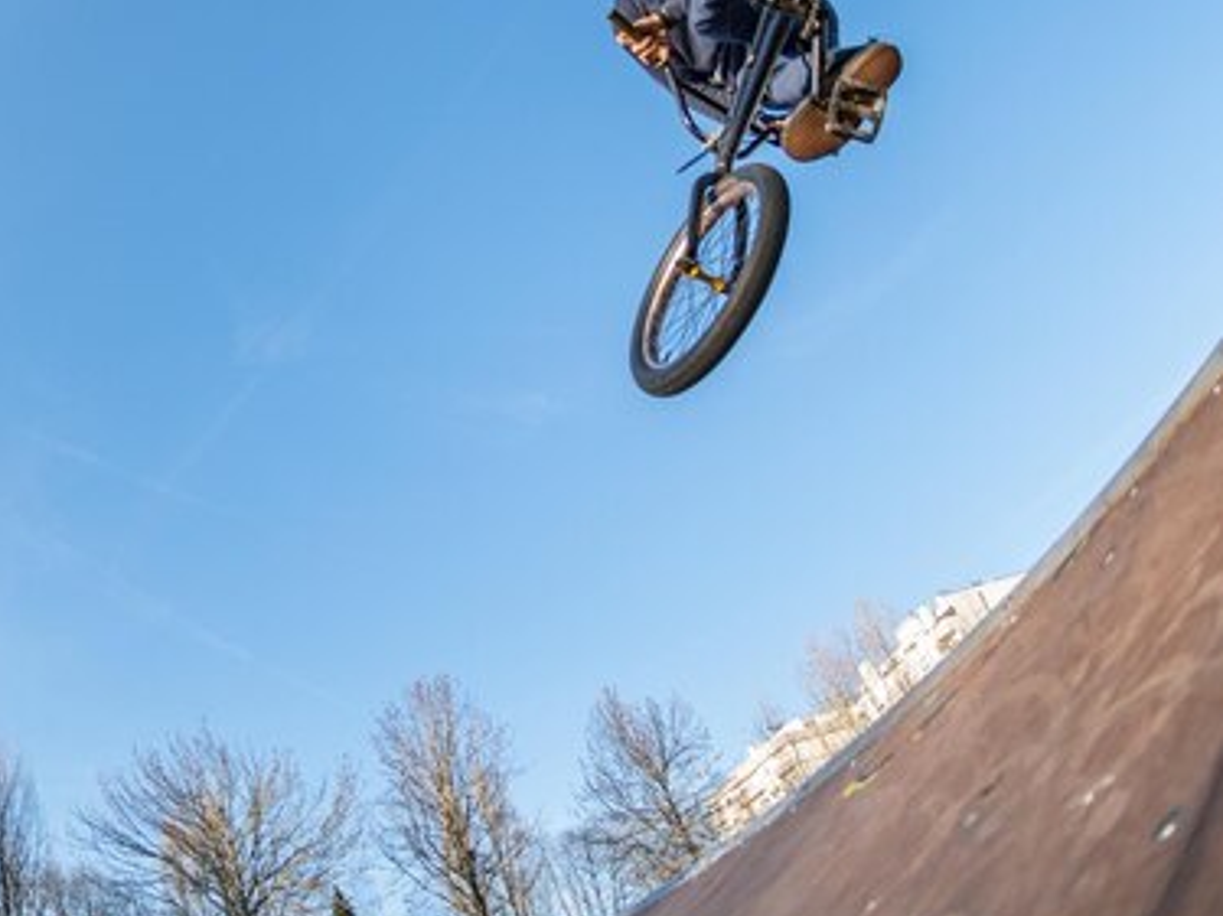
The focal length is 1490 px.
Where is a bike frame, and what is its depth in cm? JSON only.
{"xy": [761, 60], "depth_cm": 290.6}
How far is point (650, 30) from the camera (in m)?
3.100
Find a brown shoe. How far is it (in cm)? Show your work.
Location: (843, 102)
Opposite edges: (794, 158), (895, 47)
Size in pixels = sqrt((895 - 794)^2 + (158 - 47)^2) = 150 px
Physical size: about 28.3 cm
Distance from the camera = focal length * physical size / size in pixels = 1490 * 28.3 / 150 = 281.1 cm
